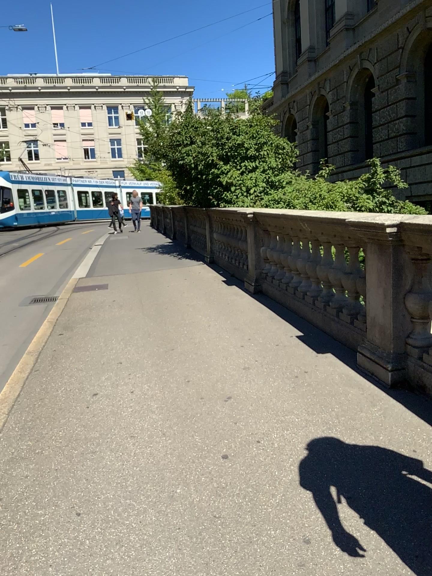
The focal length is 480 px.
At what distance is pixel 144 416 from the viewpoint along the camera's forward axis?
295 centimetres

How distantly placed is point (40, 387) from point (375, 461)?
2377 mm

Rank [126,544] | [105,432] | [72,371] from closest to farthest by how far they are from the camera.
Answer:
[126,544], [105,432], [72,371]

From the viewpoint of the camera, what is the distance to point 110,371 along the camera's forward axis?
3.75m

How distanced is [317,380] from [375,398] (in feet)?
1.47

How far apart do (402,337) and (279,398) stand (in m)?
0.86

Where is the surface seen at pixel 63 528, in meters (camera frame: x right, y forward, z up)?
(-0.64, 1.98, -1.00)

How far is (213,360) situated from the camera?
3852 mm

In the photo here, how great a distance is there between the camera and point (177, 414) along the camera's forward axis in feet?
9.66

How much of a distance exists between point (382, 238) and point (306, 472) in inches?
61.8

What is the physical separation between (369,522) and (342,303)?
2.34 m

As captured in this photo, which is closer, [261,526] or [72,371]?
[261,526]

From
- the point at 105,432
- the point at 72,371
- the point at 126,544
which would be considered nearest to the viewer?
the point at 126,544

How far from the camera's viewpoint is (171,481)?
2.26 metres

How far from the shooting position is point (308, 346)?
13.3 feet

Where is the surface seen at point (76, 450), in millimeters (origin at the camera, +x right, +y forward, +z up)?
(-761, 2605, -888)

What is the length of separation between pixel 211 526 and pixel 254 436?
28.6 inches

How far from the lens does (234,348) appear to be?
410cm

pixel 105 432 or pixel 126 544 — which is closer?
pixel 126 544

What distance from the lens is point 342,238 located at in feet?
12.6

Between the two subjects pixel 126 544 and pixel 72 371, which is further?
pixel 72 371

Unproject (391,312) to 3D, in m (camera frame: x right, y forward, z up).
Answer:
(1.11, 3.05, -0.17)

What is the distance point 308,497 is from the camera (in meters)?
2.06
